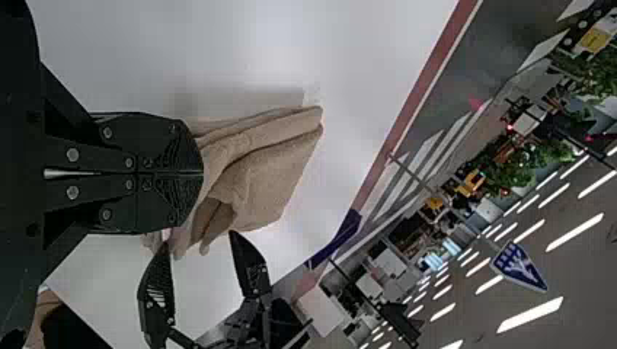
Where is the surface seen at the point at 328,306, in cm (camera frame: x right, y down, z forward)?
(37.1, 254.0, 599.4)

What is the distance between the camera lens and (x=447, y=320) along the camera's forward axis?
6.729 meters

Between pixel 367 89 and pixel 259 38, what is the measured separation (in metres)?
0.235

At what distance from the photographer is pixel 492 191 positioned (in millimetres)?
8929

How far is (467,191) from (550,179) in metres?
2.435

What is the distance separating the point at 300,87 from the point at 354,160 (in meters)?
0.313

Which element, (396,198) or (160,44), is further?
(396,198)

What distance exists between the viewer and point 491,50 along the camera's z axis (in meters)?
3.590

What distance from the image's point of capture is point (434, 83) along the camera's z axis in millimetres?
3035

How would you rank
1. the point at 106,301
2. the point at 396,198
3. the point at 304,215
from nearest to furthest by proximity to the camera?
the point at 106,301, the point at 304,215, the point at 396,198

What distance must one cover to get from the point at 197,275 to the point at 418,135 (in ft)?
12.646

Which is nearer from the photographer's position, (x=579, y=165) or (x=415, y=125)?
(x=415, y=125)

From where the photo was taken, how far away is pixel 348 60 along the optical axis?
0.385m

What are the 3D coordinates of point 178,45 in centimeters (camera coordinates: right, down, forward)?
(-9.5, -9.3, 22.9)

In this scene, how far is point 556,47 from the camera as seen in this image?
6.601 metres

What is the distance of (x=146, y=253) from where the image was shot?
37.8cm

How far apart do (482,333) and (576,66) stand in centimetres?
586.9

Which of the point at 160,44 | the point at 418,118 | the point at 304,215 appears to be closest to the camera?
the point at 160,44

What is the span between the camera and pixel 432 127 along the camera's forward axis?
418.1 cm

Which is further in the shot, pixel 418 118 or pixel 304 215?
pixel 418 118

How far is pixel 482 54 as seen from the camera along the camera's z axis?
3.484 metres

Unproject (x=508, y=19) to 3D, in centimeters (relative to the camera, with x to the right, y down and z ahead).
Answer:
(212.1, -163.2, 330.9)

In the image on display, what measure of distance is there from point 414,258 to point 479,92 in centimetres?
567.0
